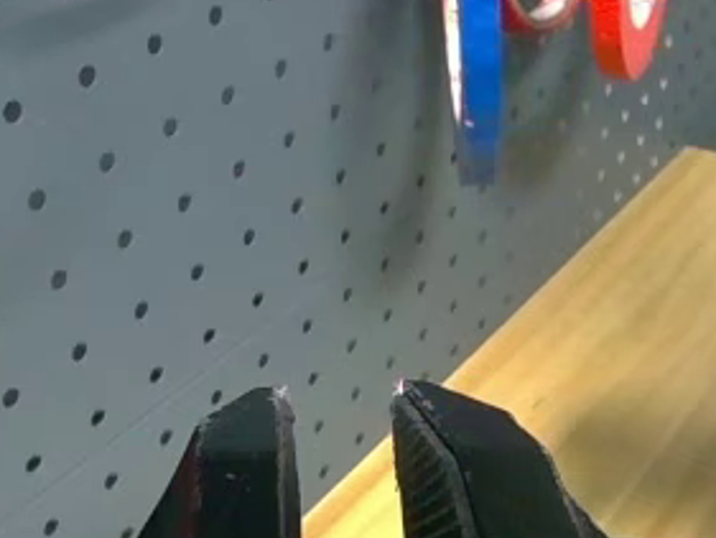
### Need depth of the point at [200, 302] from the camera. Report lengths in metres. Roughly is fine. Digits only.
0.31

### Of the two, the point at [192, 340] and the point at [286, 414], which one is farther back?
point at [192, 340]

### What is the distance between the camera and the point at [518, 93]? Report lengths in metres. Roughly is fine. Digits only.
0.45

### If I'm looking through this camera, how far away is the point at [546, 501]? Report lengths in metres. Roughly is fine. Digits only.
0.08

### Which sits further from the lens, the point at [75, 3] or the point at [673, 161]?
point at [673, 161]

